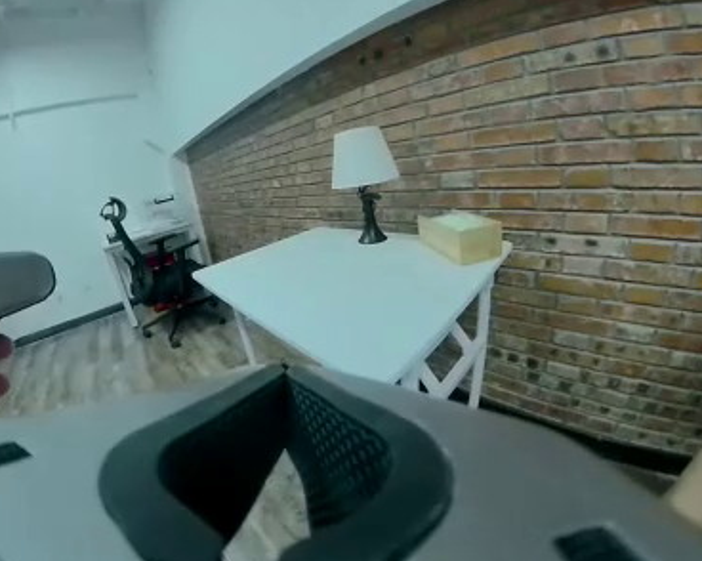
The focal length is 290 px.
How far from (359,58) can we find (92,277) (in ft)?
9.626

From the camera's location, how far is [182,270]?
1745 mm

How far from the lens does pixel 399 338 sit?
0.460 meters

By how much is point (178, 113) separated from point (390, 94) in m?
1.964

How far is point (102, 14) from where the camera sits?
4.590 feet

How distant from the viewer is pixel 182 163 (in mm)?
2406

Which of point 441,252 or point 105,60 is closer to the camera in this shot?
point 441,252

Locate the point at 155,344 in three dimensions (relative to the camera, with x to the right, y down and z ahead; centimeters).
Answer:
(-141.4, 52.8, 184.1)

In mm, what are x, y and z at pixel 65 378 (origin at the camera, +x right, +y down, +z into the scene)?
(-1910, 796, 1407)

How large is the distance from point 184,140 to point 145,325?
1.582 meters

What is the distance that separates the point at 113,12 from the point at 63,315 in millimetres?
3177

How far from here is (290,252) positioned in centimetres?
96.3

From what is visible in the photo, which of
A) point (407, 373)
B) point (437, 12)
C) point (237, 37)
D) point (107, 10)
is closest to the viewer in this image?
point (407, 373)

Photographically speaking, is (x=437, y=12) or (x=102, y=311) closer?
(x=437, y=12)

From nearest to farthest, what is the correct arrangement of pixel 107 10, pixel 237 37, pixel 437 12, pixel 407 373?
pixel 407 373, pixel 437 12, pixel 237 37, pixel 107 10

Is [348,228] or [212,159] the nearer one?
[348,228]

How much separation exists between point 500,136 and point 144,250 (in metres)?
2.530

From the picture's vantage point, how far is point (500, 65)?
0.623 meters

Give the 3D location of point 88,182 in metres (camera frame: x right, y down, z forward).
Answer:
(-2.415, -0.838, 1.881)

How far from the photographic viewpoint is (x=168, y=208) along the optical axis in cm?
208.3

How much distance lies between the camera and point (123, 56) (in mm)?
1723

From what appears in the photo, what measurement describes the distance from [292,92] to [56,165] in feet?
7.972

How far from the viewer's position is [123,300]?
2023 mm
